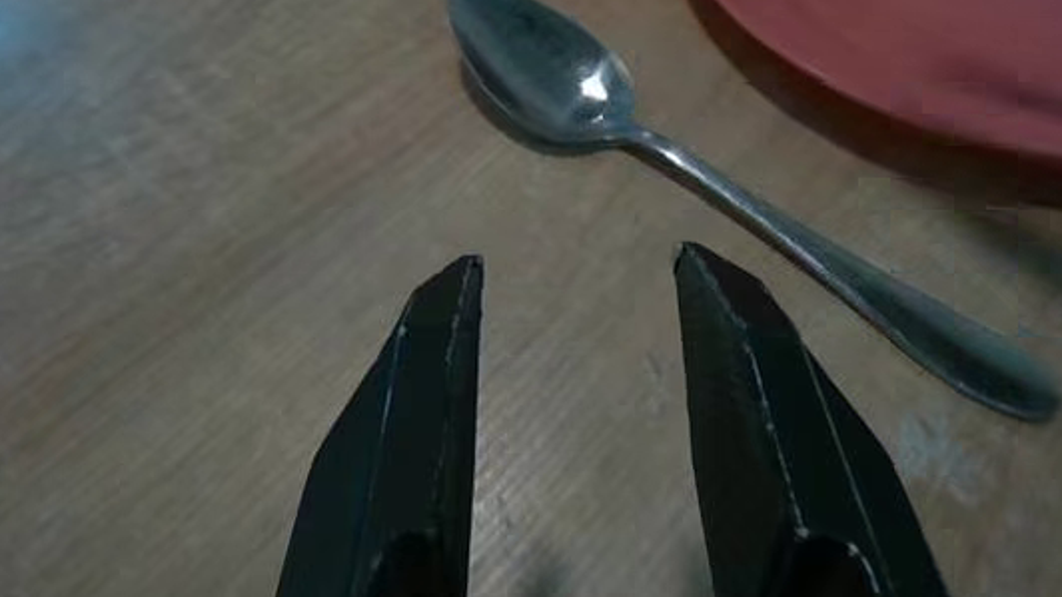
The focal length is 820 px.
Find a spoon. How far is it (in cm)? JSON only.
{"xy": [535, 68], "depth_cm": 24.5}
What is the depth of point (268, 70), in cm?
26.9
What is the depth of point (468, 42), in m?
0.248
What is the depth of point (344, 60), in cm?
27.0
